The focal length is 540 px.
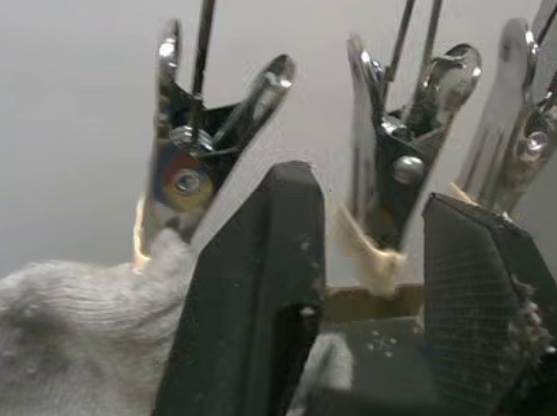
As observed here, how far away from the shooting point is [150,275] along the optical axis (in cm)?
10.2

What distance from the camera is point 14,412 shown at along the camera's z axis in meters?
0.110

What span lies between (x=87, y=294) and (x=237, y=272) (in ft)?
0.136

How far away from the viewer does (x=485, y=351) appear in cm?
7.2

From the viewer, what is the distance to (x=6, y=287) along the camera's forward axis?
10.1 cm

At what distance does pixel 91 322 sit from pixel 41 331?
0.010 metres

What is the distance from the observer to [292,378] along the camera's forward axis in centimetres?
6.9

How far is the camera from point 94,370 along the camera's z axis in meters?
0.109

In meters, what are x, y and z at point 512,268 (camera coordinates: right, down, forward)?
(0.033, 0.008, 0.072)

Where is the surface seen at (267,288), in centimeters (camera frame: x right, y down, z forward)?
(-0.1, 1.0, 6.9)

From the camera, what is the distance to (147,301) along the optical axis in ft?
0.326

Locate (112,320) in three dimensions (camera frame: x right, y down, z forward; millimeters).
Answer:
(-30, 20, 101)

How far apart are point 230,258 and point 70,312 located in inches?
1.68

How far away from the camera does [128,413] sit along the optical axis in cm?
11.4

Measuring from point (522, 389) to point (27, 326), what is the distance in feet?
0.278

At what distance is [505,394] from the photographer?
2.62 inches
